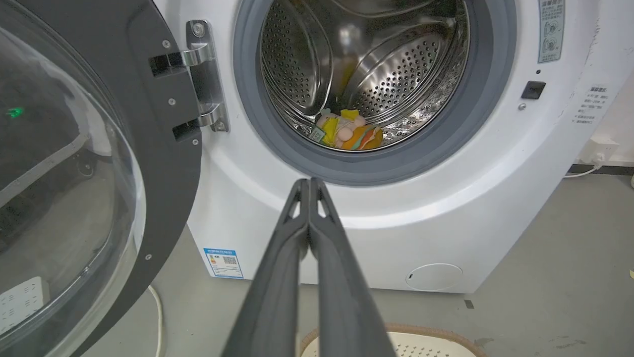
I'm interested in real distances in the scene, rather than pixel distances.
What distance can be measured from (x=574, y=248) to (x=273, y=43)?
102.2 centimetres

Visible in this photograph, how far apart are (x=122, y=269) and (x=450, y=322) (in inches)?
24.02

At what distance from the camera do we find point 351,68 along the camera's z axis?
0.647 m

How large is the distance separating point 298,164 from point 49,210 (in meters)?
0.288

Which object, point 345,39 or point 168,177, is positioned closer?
point 168,177

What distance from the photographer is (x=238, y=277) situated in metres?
0.576

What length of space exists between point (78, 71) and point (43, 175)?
0.343 ft

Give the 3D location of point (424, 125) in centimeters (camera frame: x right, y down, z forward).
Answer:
(18.3, -9.0, 42.0)

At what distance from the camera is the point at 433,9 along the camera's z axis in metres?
0.552

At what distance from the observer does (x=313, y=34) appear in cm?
60.2

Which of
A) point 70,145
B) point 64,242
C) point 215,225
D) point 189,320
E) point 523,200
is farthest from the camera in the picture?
point 189,320

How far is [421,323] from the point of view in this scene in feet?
1.749

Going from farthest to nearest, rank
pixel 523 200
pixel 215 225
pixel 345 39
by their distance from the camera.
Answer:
pixel 345 39 → pixel 215 225 → pixel 523 200

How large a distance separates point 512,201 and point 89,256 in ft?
1.855

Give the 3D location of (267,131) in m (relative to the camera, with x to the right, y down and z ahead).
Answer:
(-0.073, -0.068, 0.355)

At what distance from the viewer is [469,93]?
32.7 centimetres

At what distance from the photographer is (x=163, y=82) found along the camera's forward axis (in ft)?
0.804

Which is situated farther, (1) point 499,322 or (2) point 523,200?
(1) point 499,322

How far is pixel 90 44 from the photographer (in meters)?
0.186

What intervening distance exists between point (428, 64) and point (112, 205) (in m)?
0.708

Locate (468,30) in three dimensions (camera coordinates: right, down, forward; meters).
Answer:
(0.197, -0.193, 0.308)

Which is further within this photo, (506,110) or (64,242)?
(506,110)

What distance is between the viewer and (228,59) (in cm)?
30.0
